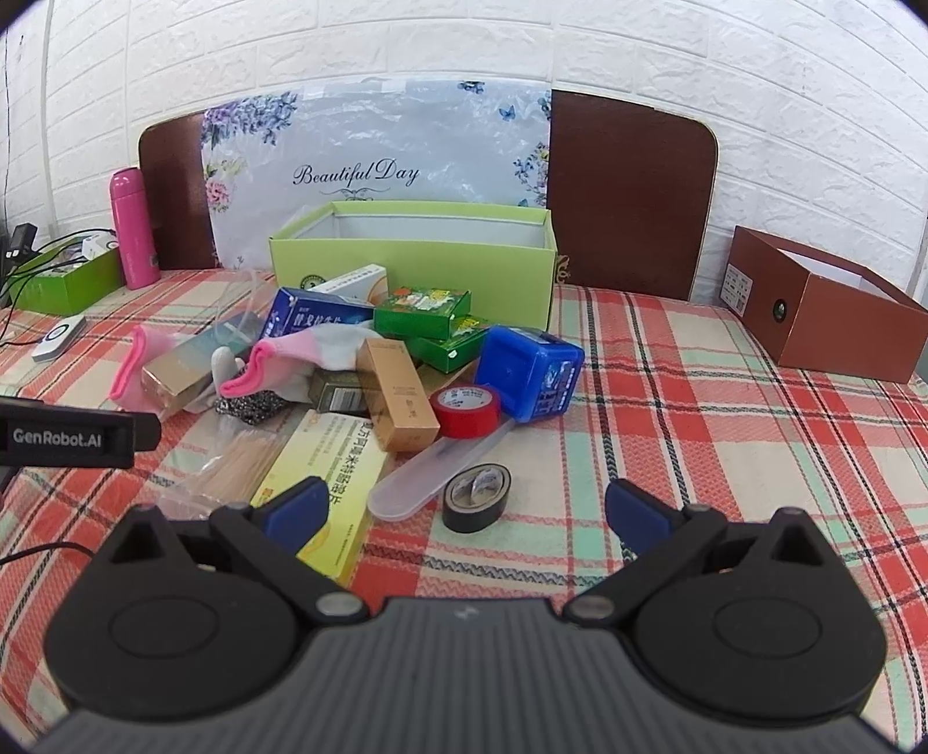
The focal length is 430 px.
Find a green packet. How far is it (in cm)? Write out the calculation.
Pixel: (410, 312)
Edges: (374, 310), (463, 316)
Size in the image = √((463 - 374)² + (316 - 310)²) = 89 px
True size ≈ 6.8 cm
Depth = focal length × true size / size in the image = 430 × 6.8 / 89 = 32.9 cm
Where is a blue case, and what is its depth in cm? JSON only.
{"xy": [533, 368], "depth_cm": 28.3}
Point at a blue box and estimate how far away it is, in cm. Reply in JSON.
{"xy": [297, 310], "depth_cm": 26.2}
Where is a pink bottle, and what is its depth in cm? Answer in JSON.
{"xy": [127, 189], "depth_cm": 46.1}
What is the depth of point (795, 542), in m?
0.065
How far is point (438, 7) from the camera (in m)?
0.379
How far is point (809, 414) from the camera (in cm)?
32.0
